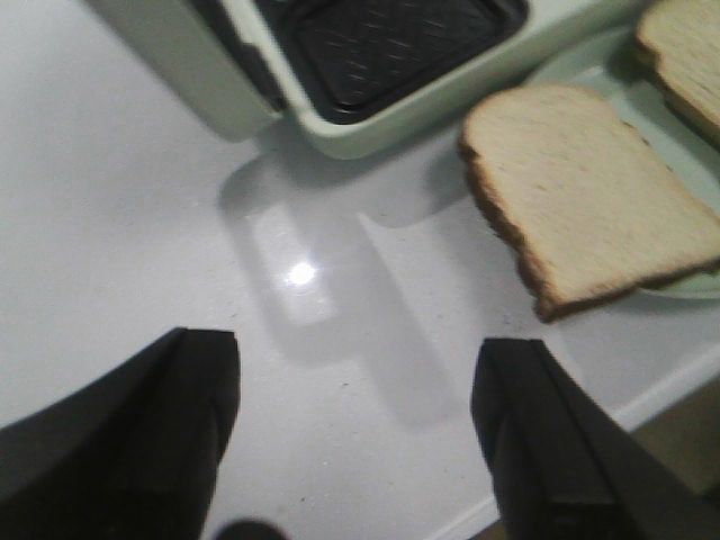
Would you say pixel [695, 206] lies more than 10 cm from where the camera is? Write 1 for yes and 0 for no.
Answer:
1
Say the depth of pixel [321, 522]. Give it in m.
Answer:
0.278 m
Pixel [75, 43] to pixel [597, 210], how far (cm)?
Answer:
48.9 cm
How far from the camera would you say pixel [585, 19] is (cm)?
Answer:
33.1 cm
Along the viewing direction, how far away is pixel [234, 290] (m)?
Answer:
0.352 m
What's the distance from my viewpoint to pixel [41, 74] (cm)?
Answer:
51.3 cm
